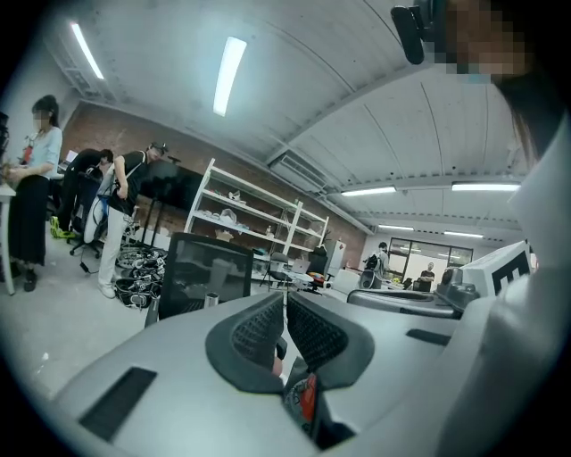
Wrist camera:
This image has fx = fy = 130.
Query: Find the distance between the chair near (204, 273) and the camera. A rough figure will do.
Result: Roughly 66 cm from the viewpoint.
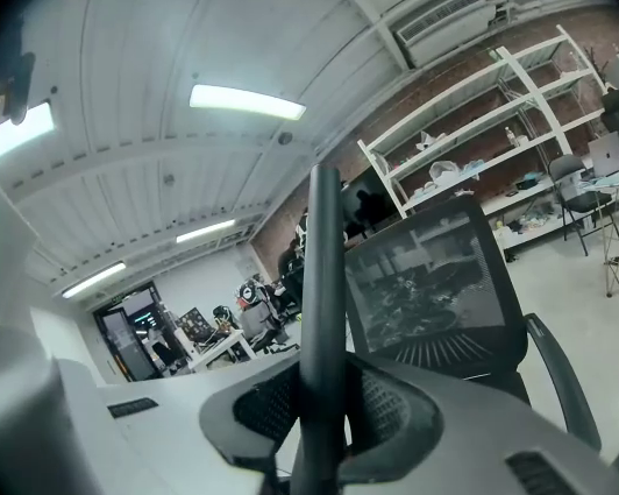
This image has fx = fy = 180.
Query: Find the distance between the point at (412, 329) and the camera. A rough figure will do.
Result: Roughly 43 cm from the viewpoint.
